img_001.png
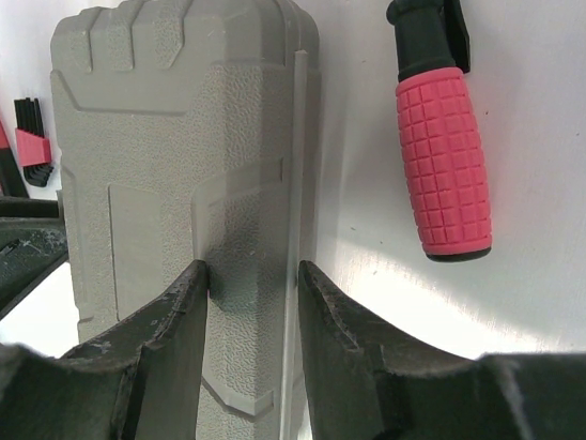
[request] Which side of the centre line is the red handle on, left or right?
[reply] Right.
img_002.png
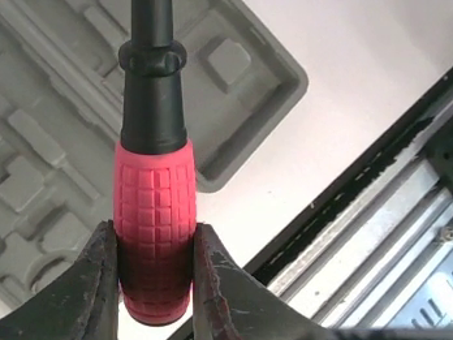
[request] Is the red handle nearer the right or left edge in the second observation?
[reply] Left.
